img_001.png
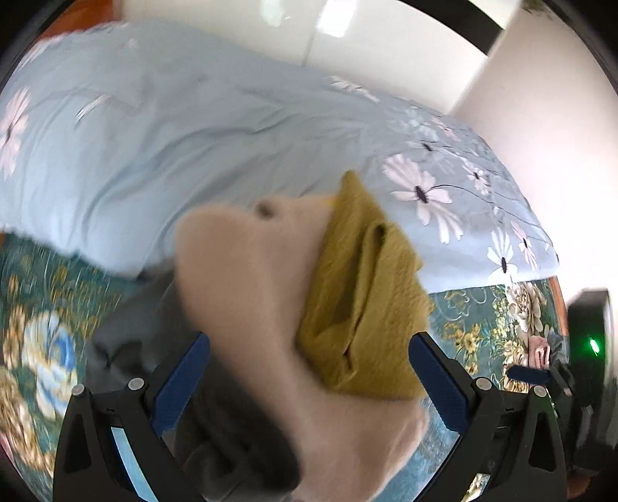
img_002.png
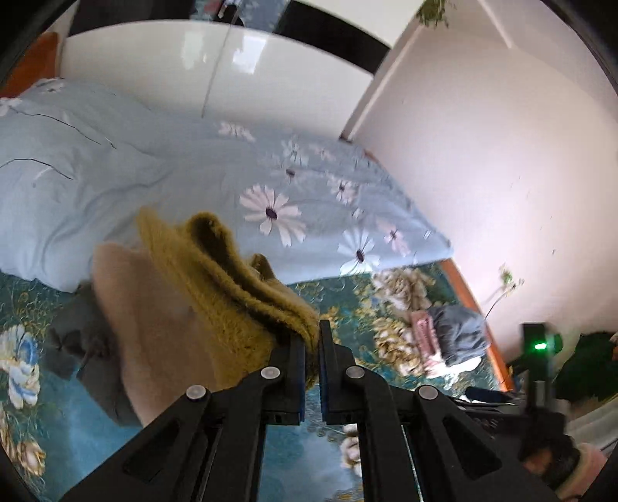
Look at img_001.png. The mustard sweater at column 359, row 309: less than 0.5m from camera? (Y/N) Y
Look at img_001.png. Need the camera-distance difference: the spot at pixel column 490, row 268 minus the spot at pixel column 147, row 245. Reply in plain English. 0.174m, approximately.
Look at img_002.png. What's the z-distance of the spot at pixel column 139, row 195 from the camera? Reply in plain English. 0.479m, roughly.
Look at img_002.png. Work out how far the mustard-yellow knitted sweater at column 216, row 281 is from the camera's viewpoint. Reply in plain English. Estimated at 0.119m.
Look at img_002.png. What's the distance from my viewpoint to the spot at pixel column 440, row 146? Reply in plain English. Its depth is about 1.748m.
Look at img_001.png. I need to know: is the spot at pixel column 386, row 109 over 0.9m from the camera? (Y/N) N
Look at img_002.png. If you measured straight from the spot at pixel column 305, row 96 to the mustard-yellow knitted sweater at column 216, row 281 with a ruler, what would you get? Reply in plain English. I'd say 1.597m.
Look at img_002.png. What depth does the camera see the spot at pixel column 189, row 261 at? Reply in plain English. About 0.121m from the camera.
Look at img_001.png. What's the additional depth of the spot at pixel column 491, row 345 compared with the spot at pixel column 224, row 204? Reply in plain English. By about 0.076m.
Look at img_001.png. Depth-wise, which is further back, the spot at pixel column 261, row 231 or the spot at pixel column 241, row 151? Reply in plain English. The spot at pixel column 241, row 151 is deeper.
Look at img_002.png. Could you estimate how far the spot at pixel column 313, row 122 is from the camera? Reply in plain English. That's 1.496m.
